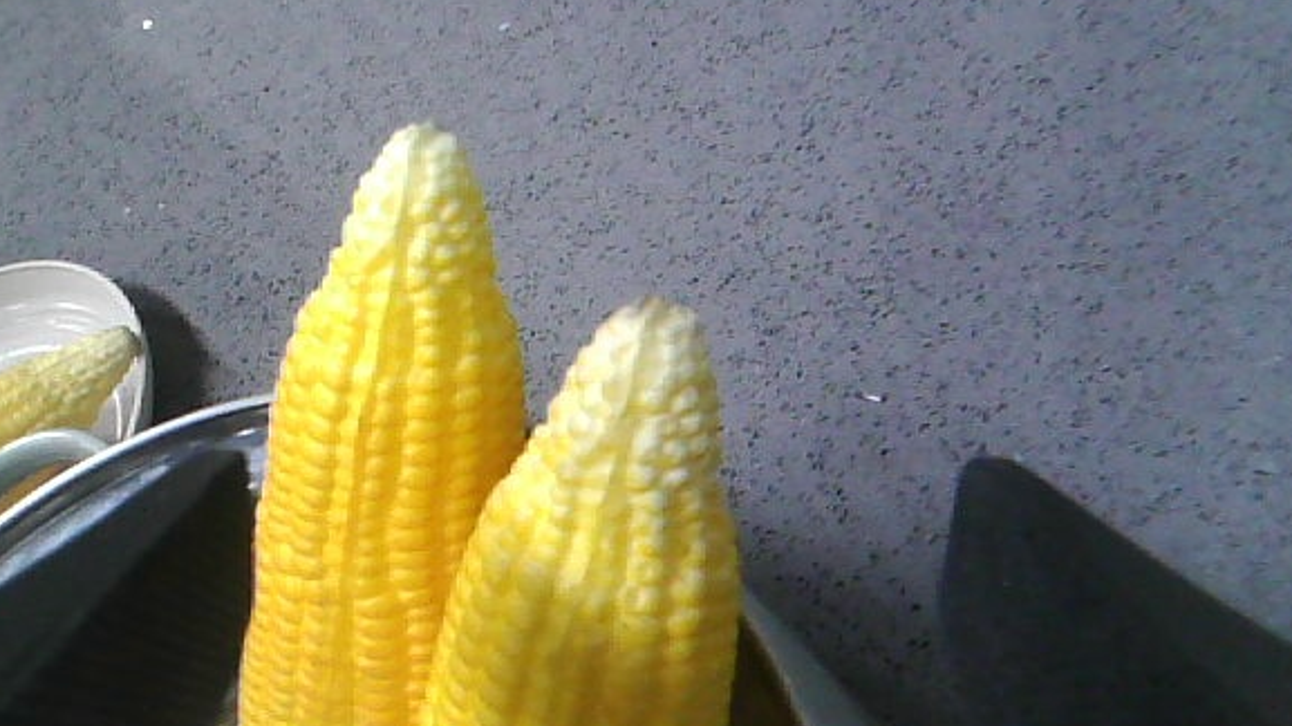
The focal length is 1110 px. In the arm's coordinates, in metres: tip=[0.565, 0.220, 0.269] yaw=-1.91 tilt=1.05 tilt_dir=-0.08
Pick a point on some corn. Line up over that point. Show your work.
Corn: pixel (576, 702)
Going straight down, the gripper lands at: (704, 628)
Offset right in the image ≈ -0.017 m
Offset up in the image ≈ -0.008 m
Image right, in the arm's axes = (cos(yaw), sin(yaw)) = (cos(-1.91), sin(-1.91)) = (-0.333, -0.943)
Image up, in the arm's axes = (-sin(yaw), cos(yaw)) = (0.943, -0.333)
Move = offset right * image right + offset up * image up = -0.017 * (-0.333, -0.943) + (-0.008) * (0.943, -0.333) = (-0.002, 0.019) m
Goal = tip + move = (0.565, 0.220) + (-0.002, 0.019) = (0.563, 0.239) m
Length of the move = sqrt((-0.002)^2 + 0.019^2) = 0.019 m
Lined up to begin with (within 0.02 m)? 0.019 < 0.02, so yes
